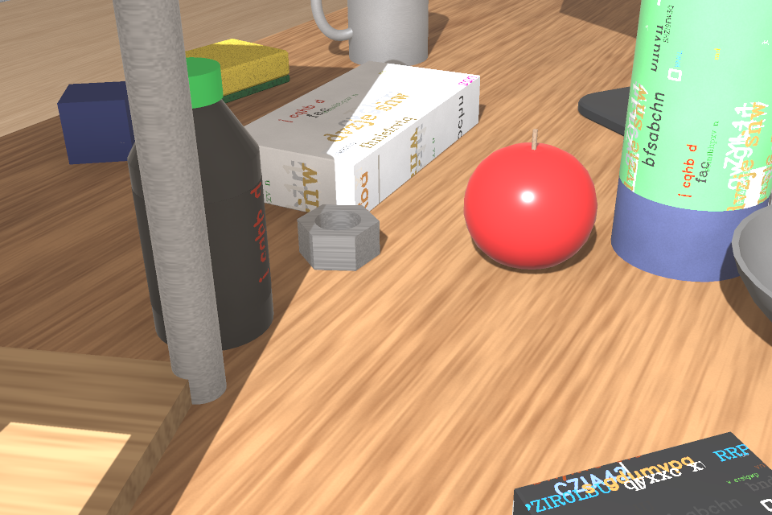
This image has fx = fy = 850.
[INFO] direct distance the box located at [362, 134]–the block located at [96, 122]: 188 millimeters
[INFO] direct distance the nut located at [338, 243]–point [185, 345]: 125 millimeters
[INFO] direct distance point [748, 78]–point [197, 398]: 280 millimeters
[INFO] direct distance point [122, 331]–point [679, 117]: 281 millimeters
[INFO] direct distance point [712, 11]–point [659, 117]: 55 millimeters
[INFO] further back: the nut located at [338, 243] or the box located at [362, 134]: the box
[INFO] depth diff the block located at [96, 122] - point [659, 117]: 164 millimeters
